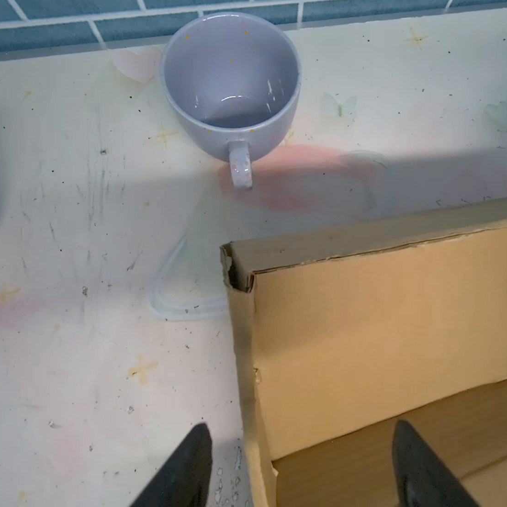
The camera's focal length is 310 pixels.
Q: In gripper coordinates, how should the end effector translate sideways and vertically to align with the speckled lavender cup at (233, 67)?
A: 2.5 inches left; 4.2 inches up
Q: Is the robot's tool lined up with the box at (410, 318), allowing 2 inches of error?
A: no
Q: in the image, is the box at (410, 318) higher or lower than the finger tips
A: higher
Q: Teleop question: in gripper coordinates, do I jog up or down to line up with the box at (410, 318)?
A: down
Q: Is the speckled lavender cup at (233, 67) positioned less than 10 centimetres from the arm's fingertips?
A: no
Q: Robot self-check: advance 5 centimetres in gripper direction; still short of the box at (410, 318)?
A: yes
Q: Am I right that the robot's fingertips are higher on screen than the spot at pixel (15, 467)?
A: yes
